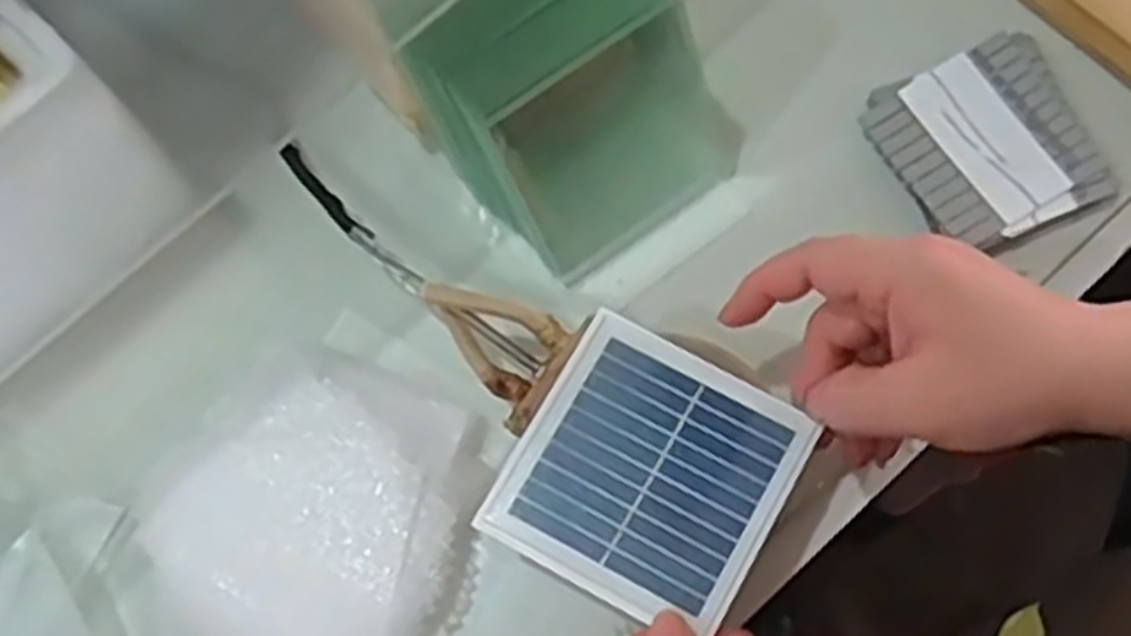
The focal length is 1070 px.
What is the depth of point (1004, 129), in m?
0.454
